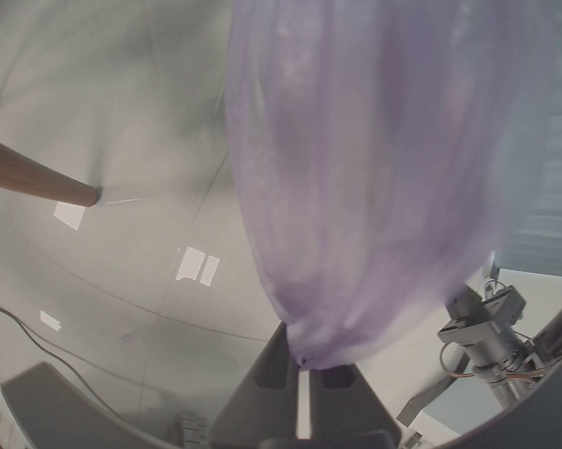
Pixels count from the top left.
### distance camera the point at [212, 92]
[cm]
24.4 cm.

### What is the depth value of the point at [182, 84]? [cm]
22.6 cm.

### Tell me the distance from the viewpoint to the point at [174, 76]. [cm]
21.9 cm.

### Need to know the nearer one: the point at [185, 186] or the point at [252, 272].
The point at [185, 186].

